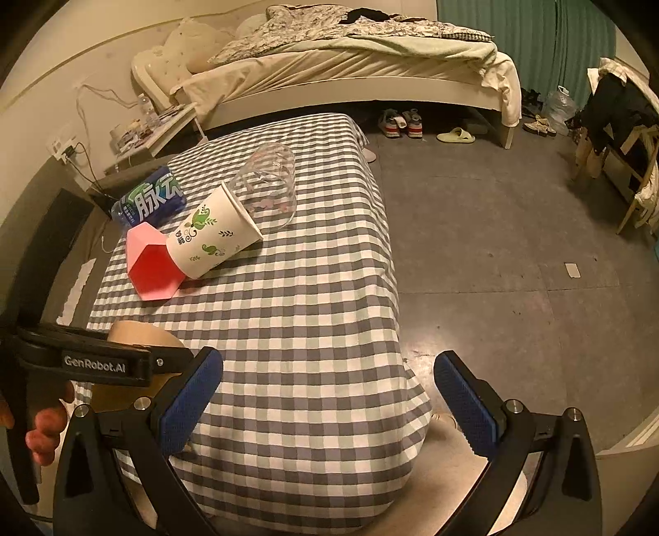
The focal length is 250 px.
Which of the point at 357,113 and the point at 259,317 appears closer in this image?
the point at 259,317

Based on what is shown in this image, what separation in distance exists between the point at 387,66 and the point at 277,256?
1.232 m

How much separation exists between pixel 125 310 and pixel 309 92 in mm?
1269

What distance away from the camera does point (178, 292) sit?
237 mm

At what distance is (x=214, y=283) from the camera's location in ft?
0.769

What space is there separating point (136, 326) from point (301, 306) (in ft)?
0.443

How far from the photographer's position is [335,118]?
395mm

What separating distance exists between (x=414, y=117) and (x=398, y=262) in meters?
0.934

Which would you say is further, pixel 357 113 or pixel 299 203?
pixel 357 113

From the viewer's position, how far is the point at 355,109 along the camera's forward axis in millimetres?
1298

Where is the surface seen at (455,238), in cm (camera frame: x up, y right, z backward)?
(14.1, 46.3, -84.2)

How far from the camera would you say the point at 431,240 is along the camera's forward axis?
2.803 feet

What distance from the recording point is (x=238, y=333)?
0.662ft

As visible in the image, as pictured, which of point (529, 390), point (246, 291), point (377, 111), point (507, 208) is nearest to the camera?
point (246, 291)

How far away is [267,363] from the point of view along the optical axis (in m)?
0.184

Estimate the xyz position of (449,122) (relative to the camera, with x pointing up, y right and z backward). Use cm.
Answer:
(97.0, 76.0, -125.1)

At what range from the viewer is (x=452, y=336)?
2.194 ft
